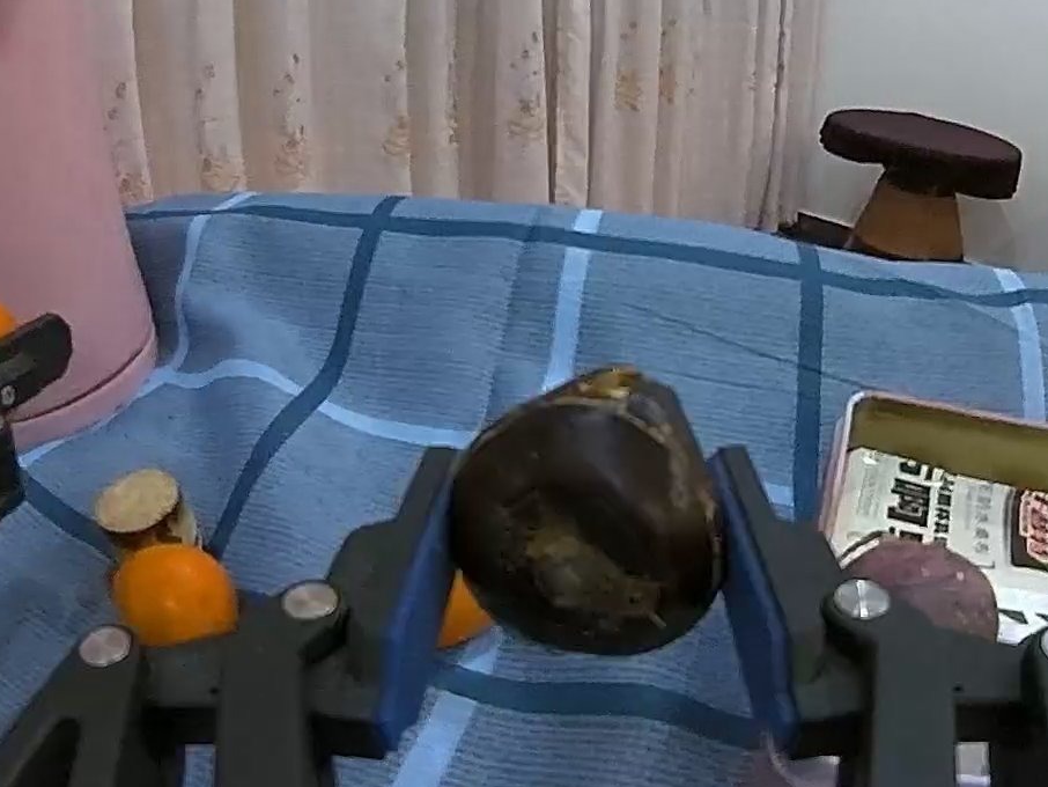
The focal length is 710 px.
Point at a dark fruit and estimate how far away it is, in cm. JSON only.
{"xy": [585, 528], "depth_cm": 9.4}
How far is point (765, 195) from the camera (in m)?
2.373
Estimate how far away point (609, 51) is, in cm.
154.9
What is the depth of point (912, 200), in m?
1.879
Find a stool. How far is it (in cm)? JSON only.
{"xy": [932, 162], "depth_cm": 174.5}
